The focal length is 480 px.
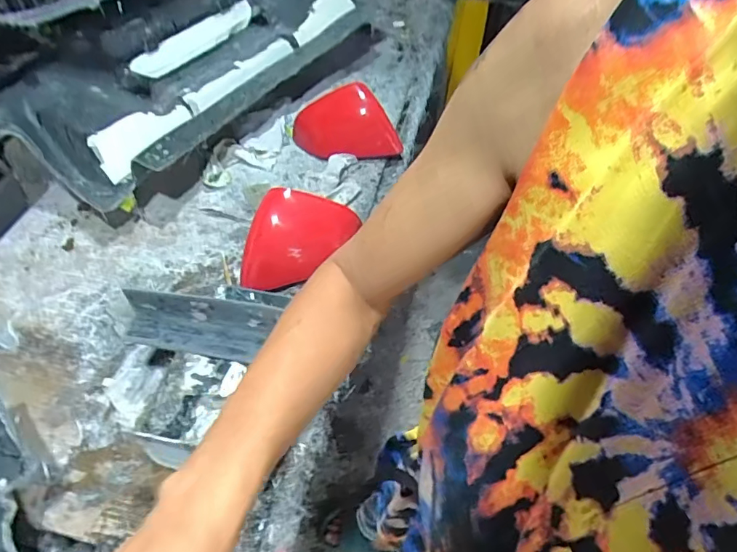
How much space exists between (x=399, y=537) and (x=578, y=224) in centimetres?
54.2

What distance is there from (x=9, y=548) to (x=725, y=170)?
717mm

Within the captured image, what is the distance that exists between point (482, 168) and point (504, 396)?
0.451 ft

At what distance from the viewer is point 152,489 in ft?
2.11

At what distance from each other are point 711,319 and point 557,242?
7.6cm

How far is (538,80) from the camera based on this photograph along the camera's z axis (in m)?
0.24

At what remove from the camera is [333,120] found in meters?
1.05

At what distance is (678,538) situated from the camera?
0.702 ft

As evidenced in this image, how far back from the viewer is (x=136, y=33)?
1021 millimetres

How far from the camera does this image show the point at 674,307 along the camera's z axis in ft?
0.66

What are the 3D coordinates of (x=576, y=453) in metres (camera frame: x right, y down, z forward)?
(0.106, 0.090, 0.246)

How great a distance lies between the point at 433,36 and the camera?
133.3 centimetres

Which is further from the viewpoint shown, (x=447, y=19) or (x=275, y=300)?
(x=447, y=19)

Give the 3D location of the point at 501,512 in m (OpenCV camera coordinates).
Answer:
(0.086, 0.154, 0.314)

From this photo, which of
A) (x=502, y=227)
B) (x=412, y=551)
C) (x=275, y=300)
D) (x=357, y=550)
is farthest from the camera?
(x=357, y=550)

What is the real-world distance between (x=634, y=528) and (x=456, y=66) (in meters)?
2.13

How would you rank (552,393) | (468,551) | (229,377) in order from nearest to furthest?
(552,393), (468,551), (229,377)

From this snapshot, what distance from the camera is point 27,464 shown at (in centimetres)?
54.9

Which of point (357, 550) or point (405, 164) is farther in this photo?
point (357, 550)

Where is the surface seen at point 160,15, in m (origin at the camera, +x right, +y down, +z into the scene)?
(-0.439, -0.549, 1.021)

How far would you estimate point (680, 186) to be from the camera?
0.20 metres

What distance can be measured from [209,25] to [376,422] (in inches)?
44.54

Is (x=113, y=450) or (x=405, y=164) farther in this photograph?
(x=405, y=164)
